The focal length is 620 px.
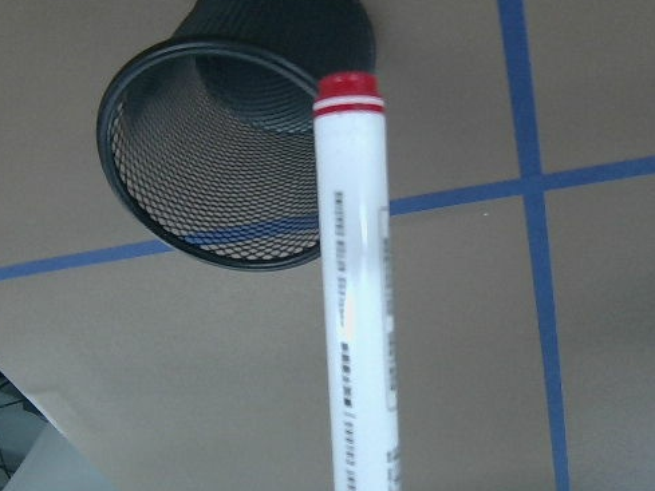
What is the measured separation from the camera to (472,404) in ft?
1.41

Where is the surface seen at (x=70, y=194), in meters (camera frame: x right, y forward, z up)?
(-0.149, 0.362, 0.029)

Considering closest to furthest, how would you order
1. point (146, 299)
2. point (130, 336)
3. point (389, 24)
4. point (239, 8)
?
point (239, 8), point (389, 24), point (146, 299), point (130, 336)

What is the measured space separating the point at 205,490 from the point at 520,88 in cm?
46.5

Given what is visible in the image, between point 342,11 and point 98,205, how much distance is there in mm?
195

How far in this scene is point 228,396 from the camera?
1.541 feet

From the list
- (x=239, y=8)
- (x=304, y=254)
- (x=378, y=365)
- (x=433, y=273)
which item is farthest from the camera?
(x=433, y=273)

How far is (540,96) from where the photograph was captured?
28.1 cm

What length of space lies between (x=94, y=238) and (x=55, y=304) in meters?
0.08

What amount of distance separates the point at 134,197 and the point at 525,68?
173 mm

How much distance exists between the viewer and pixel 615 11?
0.25 meters

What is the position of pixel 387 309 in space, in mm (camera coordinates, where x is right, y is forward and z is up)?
(12, 120, -12)

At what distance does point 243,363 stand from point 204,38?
29.0 centimetres

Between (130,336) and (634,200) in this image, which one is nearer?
(634,200)

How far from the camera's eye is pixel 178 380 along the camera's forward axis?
467 mm

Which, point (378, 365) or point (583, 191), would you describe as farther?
point (583, 191)

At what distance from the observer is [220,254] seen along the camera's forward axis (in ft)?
0.82

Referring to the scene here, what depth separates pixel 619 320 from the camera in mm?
358

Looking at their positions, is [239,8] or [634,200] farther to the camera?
[634,200]

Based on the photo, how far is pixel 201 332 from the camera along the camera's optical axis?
42.5 centimetres

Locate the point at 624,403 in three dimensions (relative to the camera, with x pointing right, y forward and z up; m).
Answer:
(0.195, 0.404, -0.104)

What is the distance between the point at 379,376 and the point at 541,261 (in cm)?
24.4

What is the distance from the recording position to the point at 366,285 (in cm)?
11.7
